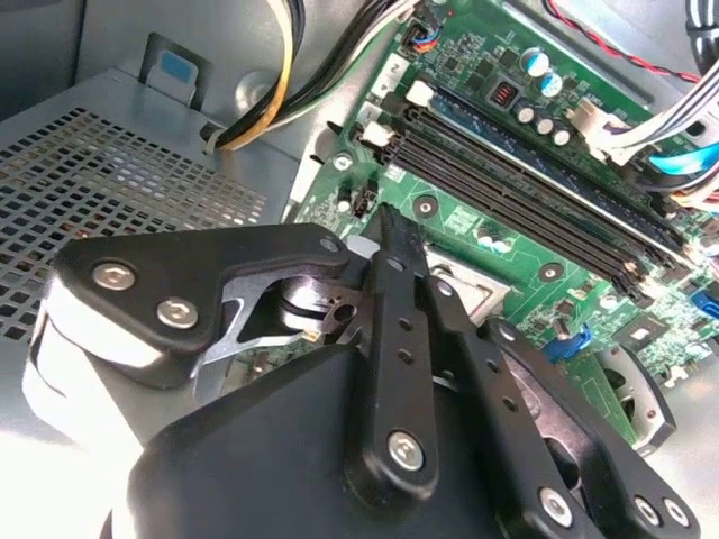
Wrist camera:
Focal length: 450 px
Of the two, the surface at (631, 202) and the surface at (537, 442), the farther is the surface at (631, 202).
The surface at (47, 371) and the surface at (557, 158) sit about 192 mm from each other.
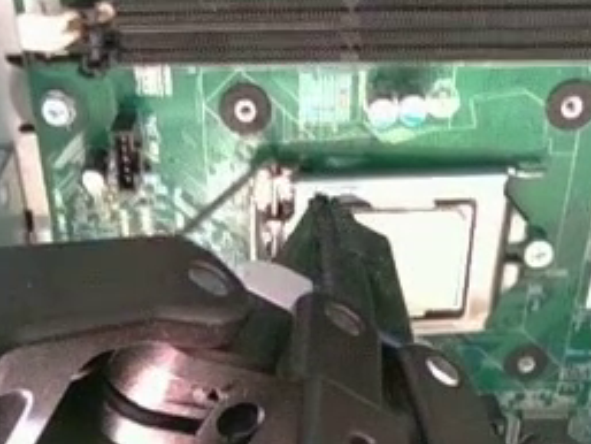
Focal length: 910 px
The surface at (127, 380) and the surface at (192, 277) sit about 15 mm from each other.
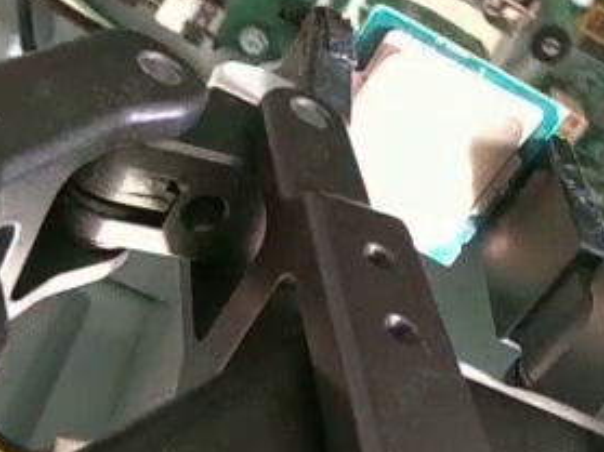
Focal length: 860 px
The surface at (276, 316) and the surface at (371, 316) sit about 14 mm from each other.
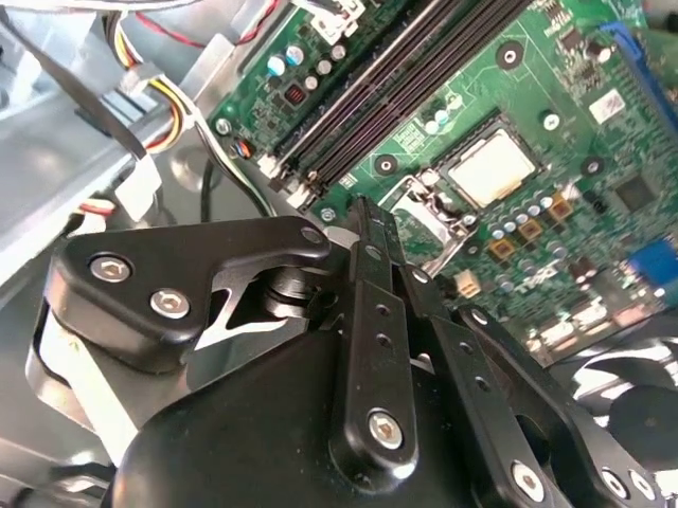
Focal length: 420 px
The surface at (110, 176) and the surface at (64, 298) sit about 84 mm from each other.
